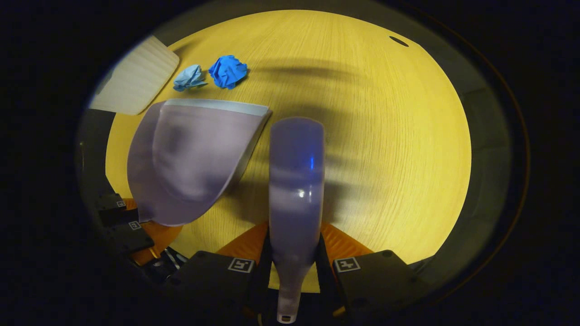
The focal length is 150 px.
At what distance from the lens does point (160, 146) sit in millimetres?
157

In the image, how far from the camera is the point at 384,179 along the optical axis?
124 mm

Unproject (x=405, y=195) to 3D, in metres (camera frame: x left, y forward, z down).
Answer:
(-0.128, 0.121, 0.022)

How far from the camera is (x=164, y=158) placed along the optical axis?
0.515ft

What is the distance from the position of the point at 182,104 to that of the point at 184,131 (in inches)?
2.10

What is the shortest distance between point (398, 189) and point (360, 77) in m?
0.147

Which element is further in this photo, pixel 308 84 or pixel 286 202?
pixel 308 84

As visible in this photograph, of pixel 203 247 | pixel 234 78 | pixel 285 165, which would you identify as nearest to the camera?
pixel 285 165

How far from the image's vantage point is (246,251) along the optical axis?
3.39 inches

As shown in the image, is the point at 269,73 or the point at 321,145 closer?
the point at 321,145

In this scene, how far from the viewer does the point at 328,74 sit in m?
0.123

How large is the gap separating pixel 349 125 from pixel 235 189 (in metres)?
0.134

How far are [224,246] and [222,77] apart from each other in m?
0.178

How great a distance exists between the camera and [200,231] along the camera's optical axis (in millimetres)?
161

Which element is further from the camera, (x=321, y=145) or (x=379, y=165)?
(x=379, y=165)

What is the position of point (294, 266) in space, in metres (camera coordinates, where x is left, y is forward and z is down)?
(-0.006, 0.094, 0.076)

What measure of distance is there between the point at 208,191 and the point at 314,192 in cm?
12.2

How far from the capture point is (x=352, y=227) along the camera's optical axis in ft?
0.431

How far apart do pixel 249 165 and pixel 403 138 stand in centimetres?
16.5

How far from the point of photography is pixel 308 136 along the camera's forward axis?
82mm

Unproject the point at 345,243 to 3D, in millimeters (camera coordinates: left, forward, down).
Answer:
(-43, 92, 54)

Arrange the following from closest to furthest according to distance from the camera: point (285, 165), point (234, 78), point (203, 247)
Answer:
point (285, 165), point (234, 78), point (203, 247)

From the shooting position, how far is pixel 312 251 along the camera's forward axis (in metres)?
0.095
